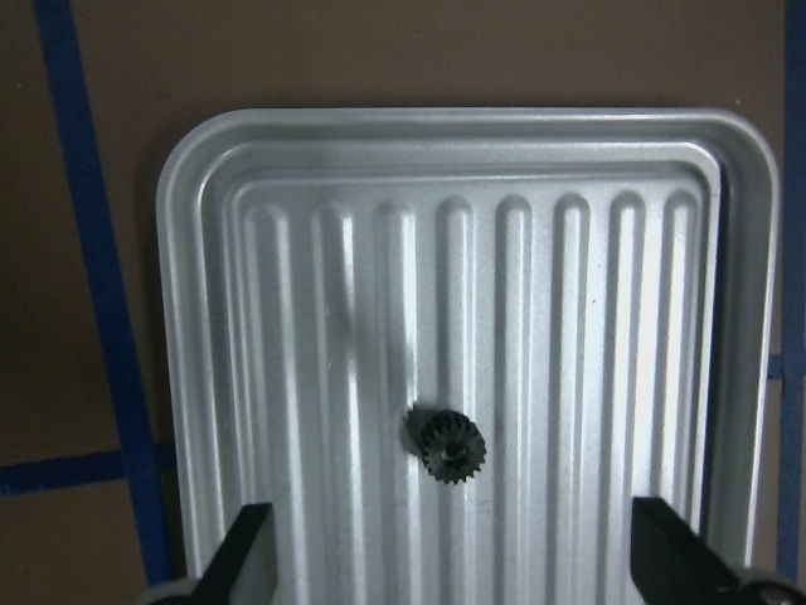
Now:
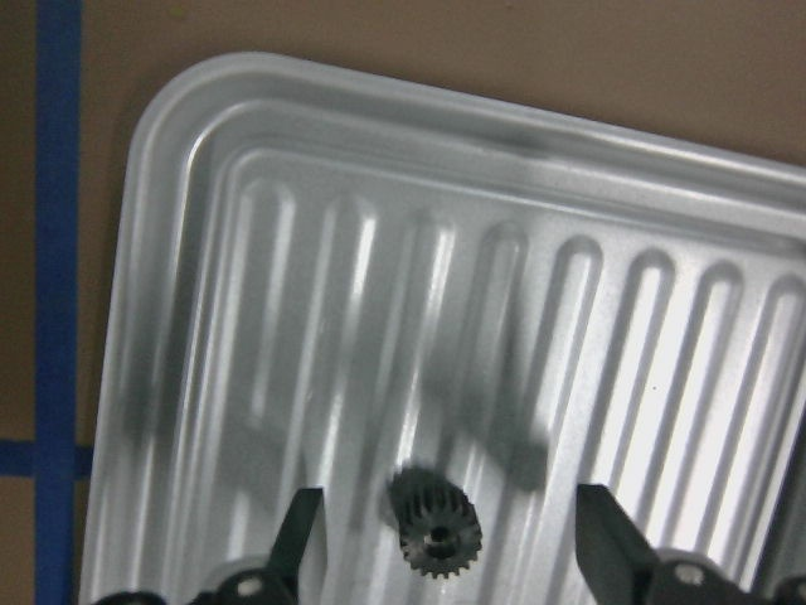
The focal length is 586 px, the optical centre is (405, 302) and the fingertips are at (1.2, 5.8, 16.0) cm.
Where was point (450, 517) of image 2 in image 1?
[457, 433]
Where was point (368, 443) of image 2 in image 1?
[382, 392]
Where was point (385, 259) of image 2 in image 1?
[366, 246]
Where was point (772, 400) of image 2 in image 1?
[687, 291]
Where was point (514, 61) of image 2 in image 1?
[430, 73]
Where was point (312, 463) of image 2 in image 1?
[342, 417]
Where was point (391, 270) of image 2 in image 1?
[371, 254]
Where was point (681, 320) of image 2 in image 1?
[602, 245]
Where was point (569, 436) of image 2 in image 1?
[536, 353]
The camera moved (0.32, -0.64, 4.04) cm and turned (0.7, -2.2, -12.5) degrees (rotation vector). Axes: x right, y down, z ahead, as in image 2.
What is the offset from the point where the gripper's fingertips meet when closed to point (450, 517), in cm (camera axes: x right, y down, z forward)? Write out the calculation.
In image 1: (457, 433)
Lens distortion: small
Corrected for the turn = (457, 433) rotated by (-0.7, 2.2, 12.5) degrees = (449, 452)
Disparity in y = 452 - 517 = -65 px
Pixels from centre = 452 - 302 = 150 px
Depth = (focal length · move down - pixels from centre · move ahead) / disparity = (586 · (-0.64) - 150 · 4.04) / (-65) = (-375.04 - 606) / (-65) = -981.04 / (-65) = 15.1 cm
Right of the camera = (x - centre x) · depth / focal length = (450 - 405) · 15.1 / 586 = 1.2 cm
Down from the camera = (y - centre y) · depth / focal length = (517 - 302) · 15.1 / 586 = 5.5 cm
Offset = (right, down, depth) - fingertips = (1.2, 5.5, 15.1) - (1.2, 5.8, 16.0) = (0.0, -0.3, -0.9) cm
Between the fingers? yes
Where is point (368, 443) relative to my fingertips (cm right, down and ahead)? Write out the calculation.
In image 1: (382, 392)
Lens distortion: small
Corrected for the turn = (382, 392) rotated by (-0.7, 2.2, 12.5) degrees = (385, 394)
Disparity in y = 394 - 443 = -49 px
Pixels from centre = 394 - 302 = 92 px
Depth = (focal length · move down - pixels from centre · move ahead) / disparity = (586 · (-0.64) - 92 · 4.04) / (-49) = (-375.04 - 371.68) / (-49) = -746.72 / (-49) = 15.2 cm
Right of the camera = (x - centre x) · depth / focal length = (368 - 405) · 15.2 / 586 = -1.0 cm
Down from the camera = (y - centre y) · depth / focal length = (443 - 302) · 15.2 / 586 = 3.7 cm
Offset = (right, down, depth) - fingertips = (-1.0, 3.7, 15.2) - (1.2, 5.8, 16.0) = (-2.2, -2.1, -0.8) cm
Between the fingers? no
